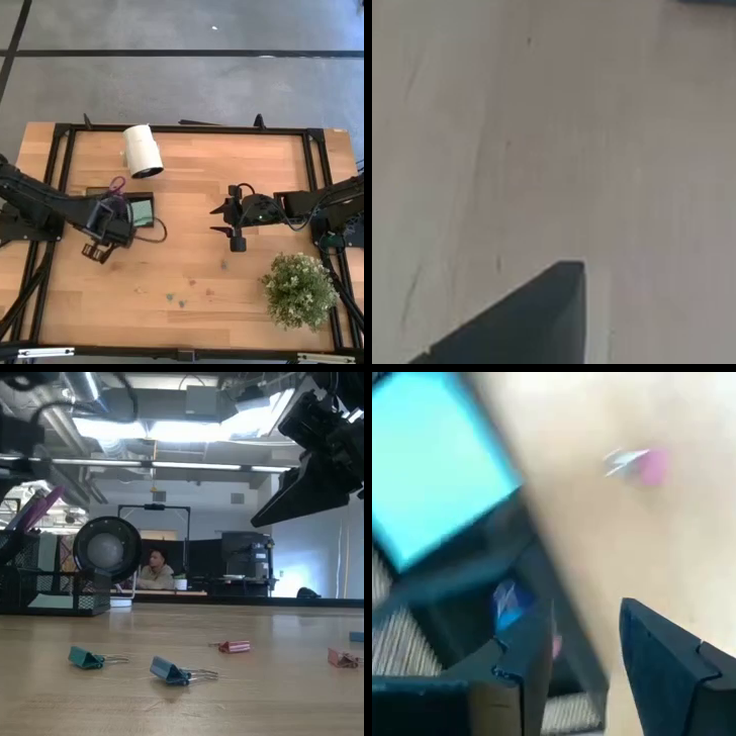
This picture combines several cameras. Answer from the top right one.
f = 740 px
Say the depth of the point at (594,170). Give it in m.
0.246 m
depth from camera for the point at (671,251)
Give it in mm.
230 mm
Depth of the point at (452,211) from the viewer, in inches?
9.3 in
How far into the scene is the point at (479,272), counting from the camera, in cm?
22.6 cm
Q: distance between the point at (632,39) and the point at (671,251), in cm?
9.1 cm
